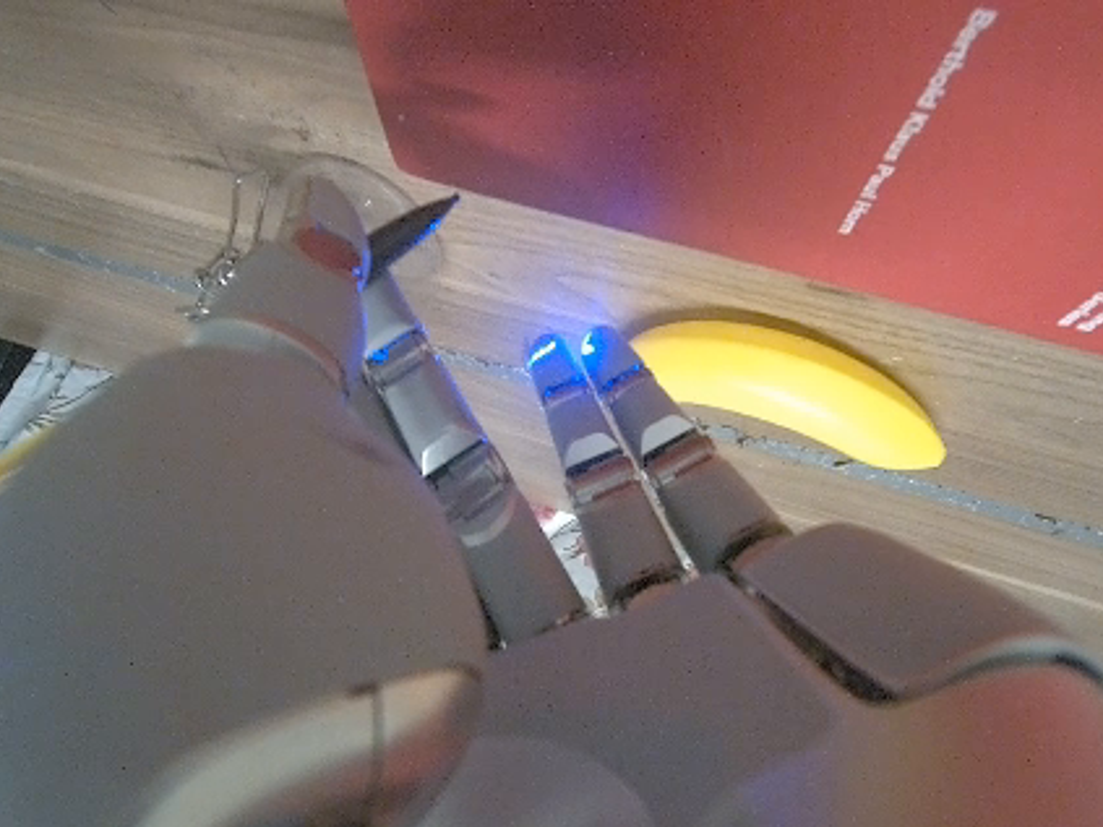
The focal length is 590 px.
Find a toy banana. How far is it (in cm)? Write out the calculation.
Location: (791, 392)
Endpoints: (639, 334), (941, 436)
Span in pixels = √((941 - 639)² + (436 - 334)²) = 319 px
True span ≈ 14.1 cm
Distance = focal length × true span / span in pixels = 590 × 14.1 / 319 = 26.1 cm
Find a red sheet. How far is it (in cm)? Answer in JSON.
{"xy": [973, 131], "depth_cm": 12.5}
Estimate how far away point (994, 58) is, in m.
0.112
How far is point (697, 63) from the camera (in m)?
0.130
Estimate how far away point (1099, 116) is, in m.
0.115
